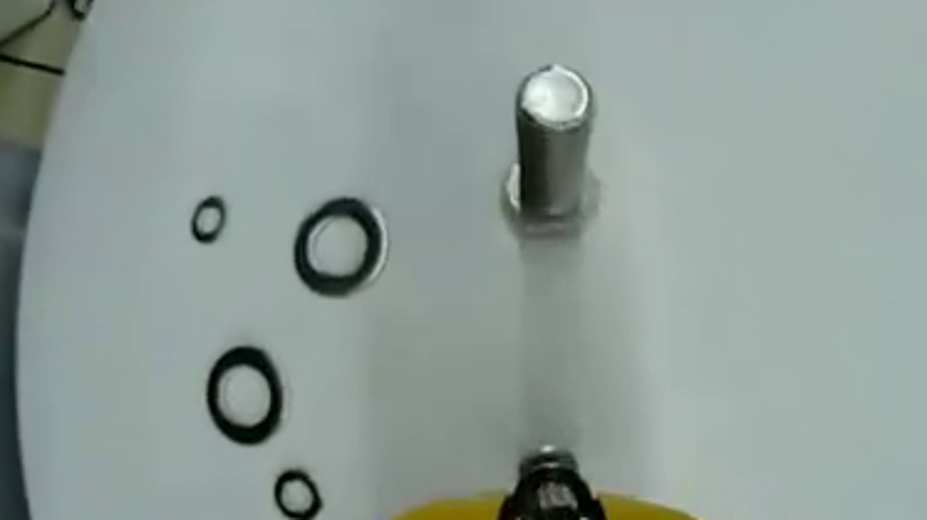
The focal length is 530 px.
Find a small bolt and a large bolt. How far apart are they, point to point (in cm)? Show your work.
Small bolt: pixel (549, 481), depth ~ 12.9 cm
Large bolt: pixel (553, 149), depth ~ 12.4 cm
Offset in the image plane ~ 8.4 cm
Depth offset = 12.9 - 12.4 = 0.5 cm
Straight-line distance = sqrt(offset in the image plane**2 + depth offset**2) = sqrt(8.4**2 + 0.5**2) = 8.4 cm
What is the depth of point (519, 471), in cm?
15.6
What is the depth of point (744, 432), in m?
0.158
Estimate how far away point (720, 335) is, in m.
0.166
